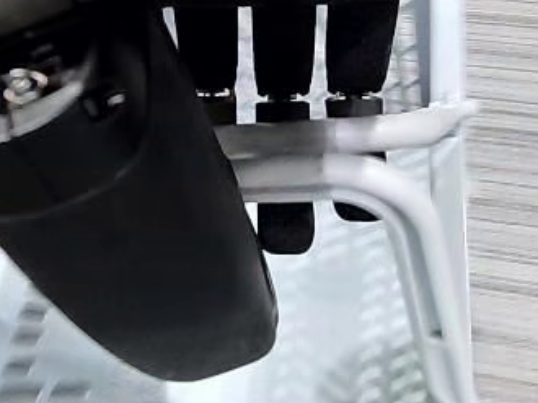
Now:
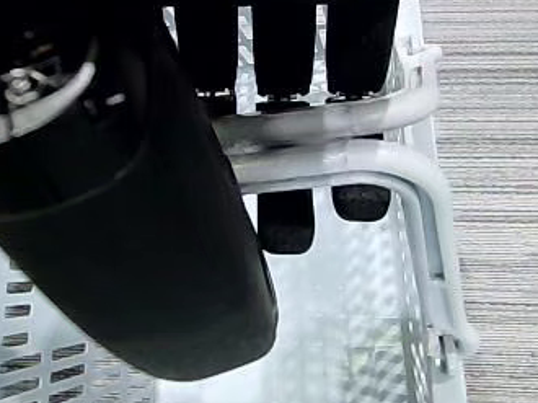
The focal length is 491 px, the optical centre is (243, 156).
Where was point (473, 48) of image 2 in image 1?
[510, 109]
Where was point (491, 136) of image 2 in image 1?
[520, 203]
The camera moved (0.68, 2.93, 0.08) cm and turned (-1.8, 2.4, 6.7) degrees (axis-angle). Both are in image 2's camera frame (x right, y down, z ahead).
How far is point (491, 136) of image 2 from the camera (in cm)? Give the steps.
Match in image 1: (520, 203)
Lens distortion: small
With the camera's turn undone = (520, 203) rotated by (1.8, -2.4, -6.7) degrees = (496, 156)
Shift in y = 156 - 136 = 20 px
Pixels from centre = 156 - 156 = 0 px
Depth = (focal length * move down - pixels from centre * move ahead) / shift = (491 * 2.93 - 0 * 0.08) / 20 = (1438.63 - 0) / 20 = 1438.63 / 20 = 71.9 cm
